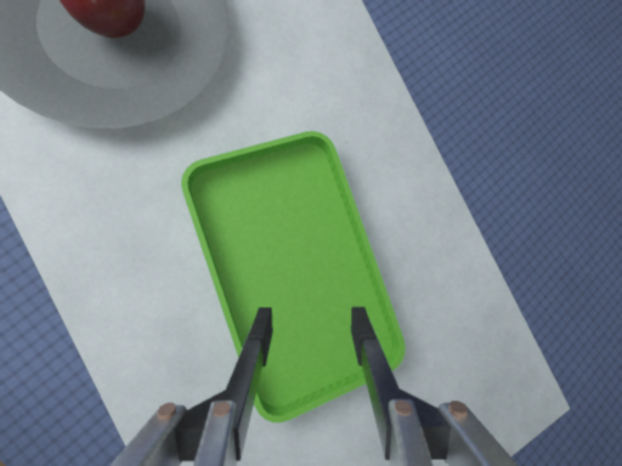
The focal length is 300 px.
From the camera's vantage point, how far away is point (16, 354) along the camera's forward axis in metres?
0.221

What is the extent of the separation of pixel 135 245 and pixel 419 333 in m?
0.256

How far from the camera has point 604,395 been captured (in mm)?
312

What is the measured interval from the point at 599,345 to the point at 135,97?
1.644ft

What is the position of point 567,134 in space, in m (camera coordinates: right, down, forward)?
(0.285, -0.110, 0.338)

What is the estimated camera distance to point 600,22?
365mm

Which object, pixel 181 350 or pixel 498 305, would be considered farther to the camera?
pixel 498 305

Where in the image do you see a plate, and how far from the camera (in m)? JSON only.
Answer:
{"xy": [109, 68], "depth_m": 0.249}

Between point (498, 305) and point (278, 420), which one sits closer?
point (278, 420)

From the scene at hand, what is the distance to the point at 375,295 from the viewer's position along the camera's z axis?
0.895 ft

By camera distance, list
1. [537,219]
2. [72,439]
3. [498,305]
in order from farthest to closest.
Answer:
1. [537,219]
2. [498,305]
3. [72,439]

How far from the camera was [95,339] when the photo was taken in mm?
231

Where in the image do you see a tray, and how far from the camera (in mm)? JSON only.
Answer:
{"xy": [290, 265], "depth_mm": 261}

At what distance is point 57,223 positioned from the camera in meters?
0.234

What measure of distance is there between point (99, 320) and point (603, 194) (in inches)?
20.06

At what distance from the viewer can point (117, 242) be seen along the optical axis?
0.241m

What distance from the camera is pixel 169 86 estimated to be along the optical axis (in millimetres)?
250

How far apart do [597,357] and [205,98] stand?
1.513ft

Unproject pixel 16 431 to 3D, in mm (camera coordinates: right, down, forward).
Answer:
(-209, 141, 217)
